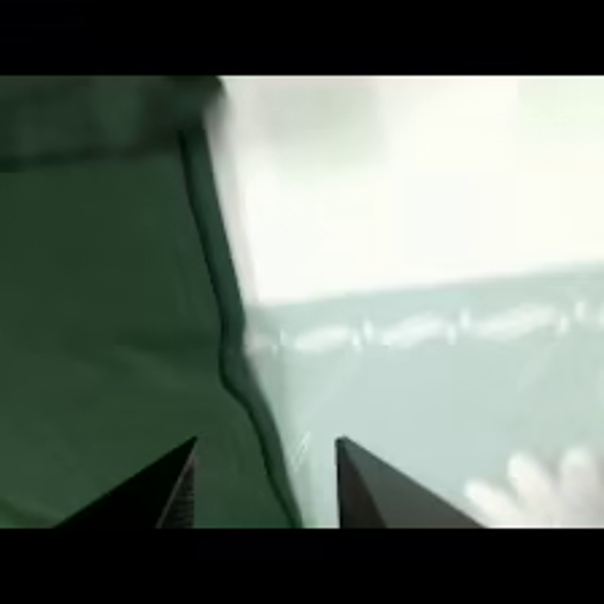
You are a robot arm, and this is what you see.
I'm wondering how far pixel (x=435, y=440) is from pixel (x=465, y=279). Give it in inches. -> Around 2.8in, point to point.
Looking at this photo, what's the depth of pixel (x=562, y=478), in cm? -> Depth: 24.2cm.
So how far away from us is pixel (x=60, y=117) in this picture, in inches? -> It's about 10.3in away.
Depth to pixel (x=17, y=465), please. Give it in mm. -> Close to 382mm.
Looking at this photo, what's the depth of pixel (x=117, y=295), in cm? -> Looks like 29.2cm.
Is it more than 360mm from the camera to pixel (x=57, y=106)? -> no
